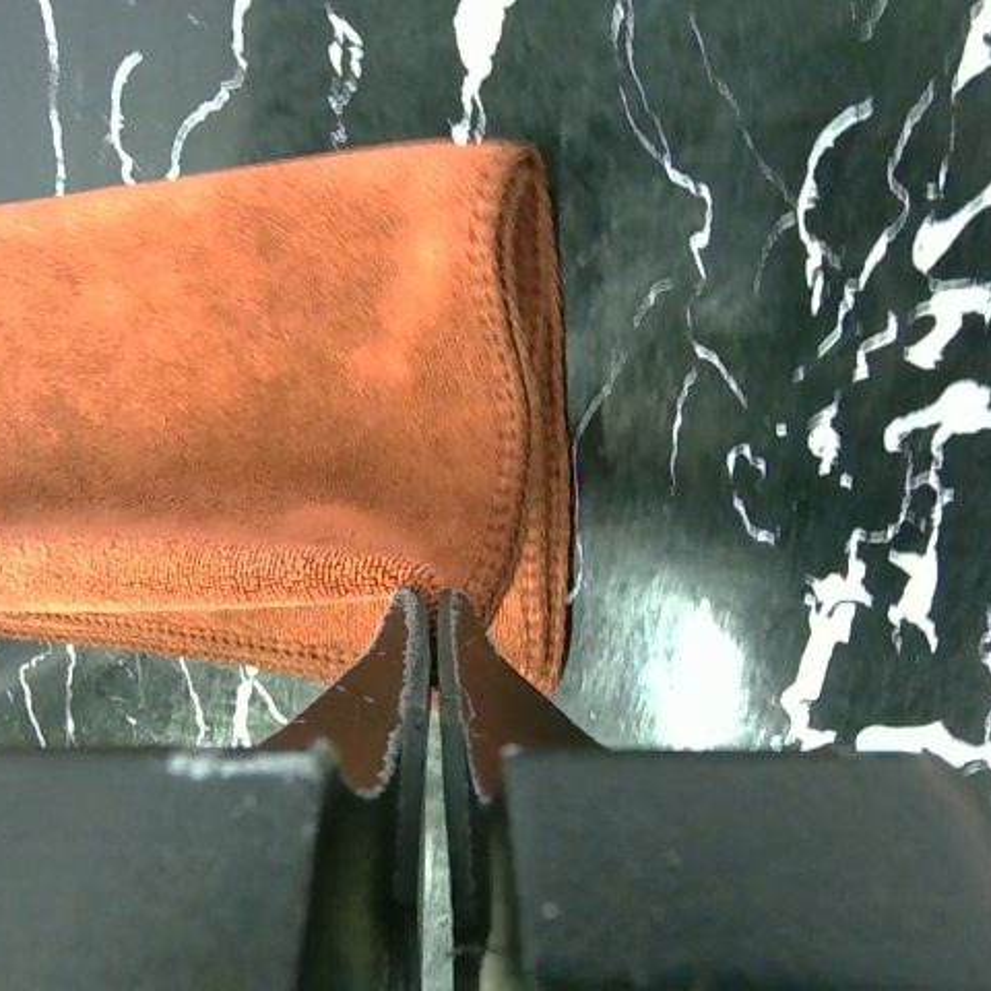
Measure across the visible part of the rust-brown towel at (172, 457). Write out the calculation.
Real size ≈ 13.0 cm
Edges: (172, 182), (172, 651)
Apparent size = 651 - 182 = 469 px
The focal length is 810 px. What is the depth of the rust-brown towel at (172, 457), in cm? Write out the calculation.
Depth = focal length · real size / apparent size = 810 · 13.0 / 469 = 22.5 cm
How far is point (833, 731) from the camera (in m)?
0.190
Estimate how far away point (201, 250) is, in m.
0.211
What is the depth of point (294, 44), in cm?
20.7
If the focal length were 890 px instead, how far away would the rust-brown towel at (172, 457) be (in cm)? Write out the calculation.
Depth = focal length · real size / apparent size = 890 · 13.0 / 469 = 24.7 cm
